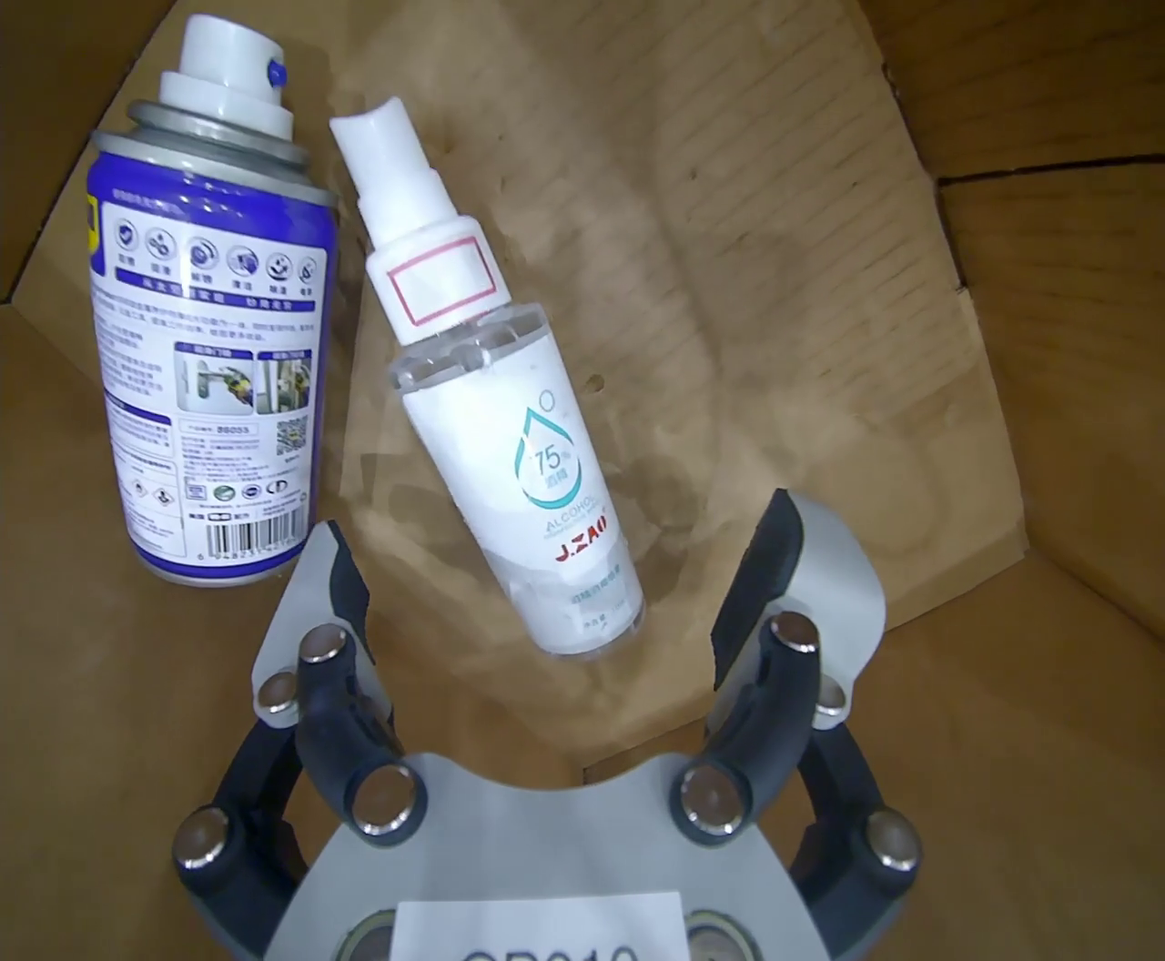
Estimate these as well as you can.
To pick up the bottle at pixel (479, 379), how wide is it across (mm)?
36
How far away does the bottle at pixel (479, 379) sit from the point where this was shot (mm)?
90
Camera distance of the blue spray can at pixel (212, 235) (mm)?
73
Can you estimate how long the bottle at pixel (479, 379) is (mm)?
133
